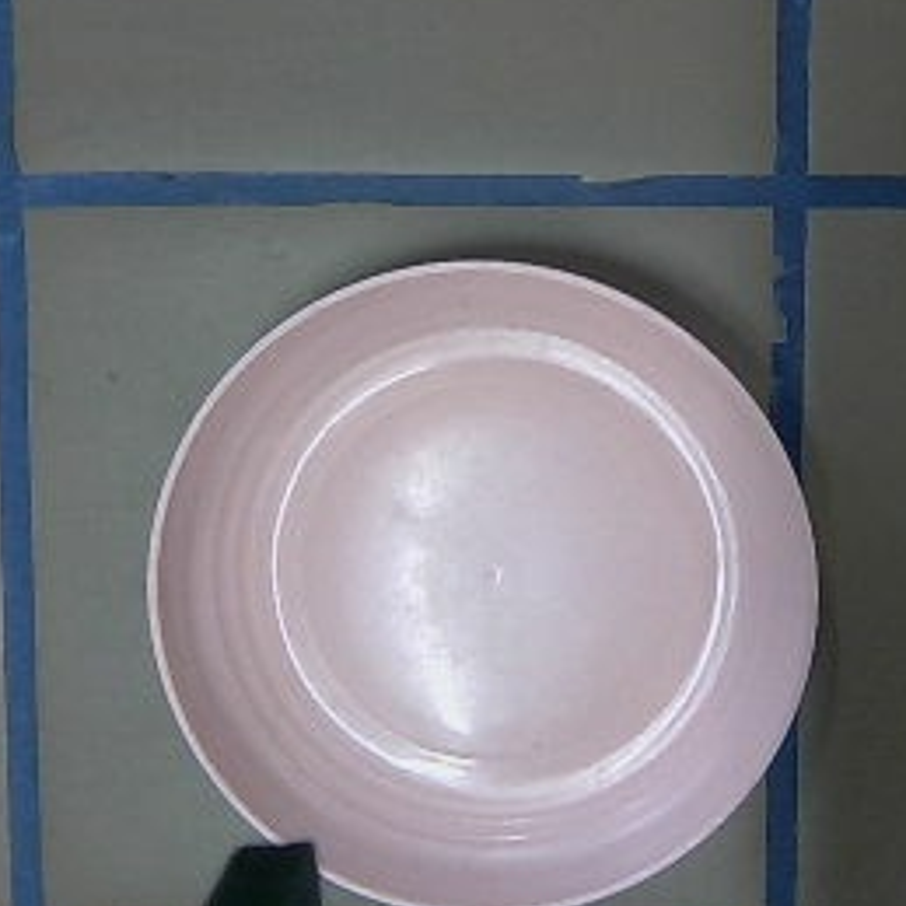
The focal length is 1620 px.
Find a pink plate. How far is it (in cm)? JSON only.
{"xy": [487, 582], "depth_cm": 51.6}
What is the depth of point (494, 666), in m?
0.518
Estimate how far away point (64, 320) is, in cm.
51.0
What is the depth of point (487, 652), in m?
0.518
